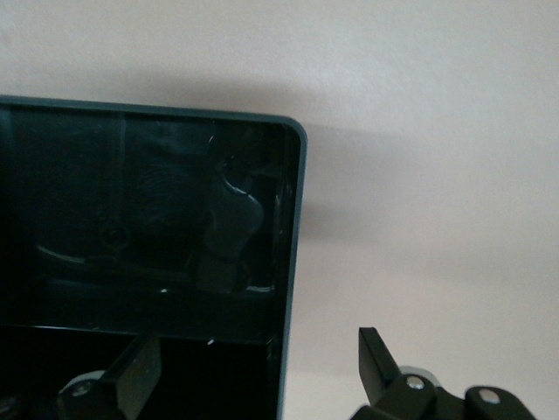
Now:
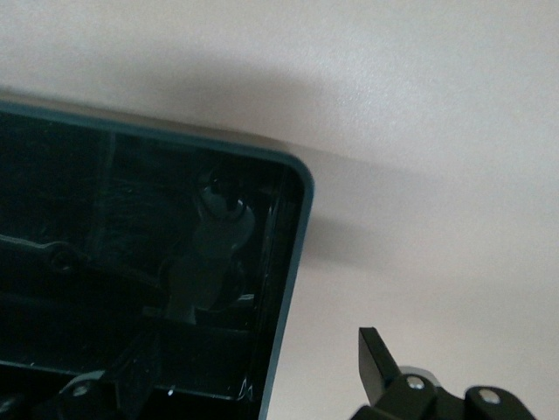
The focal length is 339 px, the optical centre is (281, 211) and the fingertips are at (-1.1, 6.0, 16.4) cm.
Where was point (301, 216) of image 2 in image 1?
[298, 177]
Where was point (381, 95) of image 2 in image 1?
[357, 74]
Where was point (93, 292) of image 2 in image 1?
[142, 261]
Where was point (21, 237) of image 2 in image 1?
[81, 221]
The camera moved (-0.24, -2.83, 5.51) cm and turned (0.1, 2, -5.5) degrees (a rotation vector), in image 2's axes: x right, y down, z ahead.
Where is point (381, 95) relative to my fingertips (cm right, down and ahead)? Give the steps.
Same point in image 1: (357, 74)
Lens distortion: small
Without the rotation = (357, 74) rotated by (-0.1, -2, 5.5) degrees = (357, 83)
Parallax in x = 357 - 381 = -24 px
Pixels from centre = 357 - 281 = 76 px
Depth = (focal length * move right - pixels from centre * move ahead) / parallax = (339 * (-0.24) - 76 * 5.51) / (-24) = (-81.36 - 418.76) / (-24) = -500.12 / (-24) = 20.8 cm
Right of the camera = (x - centre x) * depth / focal length = (381 - 281) * 20.8 / 339 = 6.1 cm
Down from the camera = (y - centre y) * depth / focal length = (95 - 211) * 20.8 / 339 = -7.1 cm
From the fingertips = (right, down, depth) - fingertips = (6.1, -7.1, 20.8) - (-1.1, 6.0, 16.4) = (7.2, -13.1, 4.4) cm
Between the fingers? no
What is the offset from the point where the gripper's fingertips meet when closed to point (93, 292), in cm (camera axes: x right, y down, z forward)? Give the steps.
Same point in image 1: (142, 261)
Lens distortion: small
Without the rotation = (142, 261) rotated by (-0.1, -2, 5.5) degrees = (124, 248)
Parallax in y = 248 - 292 = -44 px
Pixels from centre = 248 - 211 = 37 px
Depth = (focal length * move down - pixels from centre * move ahead) / parallax = (339 * (-2.83) - 37 * 5.51) / (-44) = (-959.37 - 203.87) / (-44) = -1163.24 / (-44) = 26.4 cm
Right of the camera ≈ -14.9 cm
Down from the camera ≈ 6.4 cm
From the fingertips = (right, down, depth) - fingertips = (-14.9, 6.4, 26.4) - (-1.1, 6.0, 16.4) = (-13.8, 0.4, 10.0) cm
Between the fingers? no
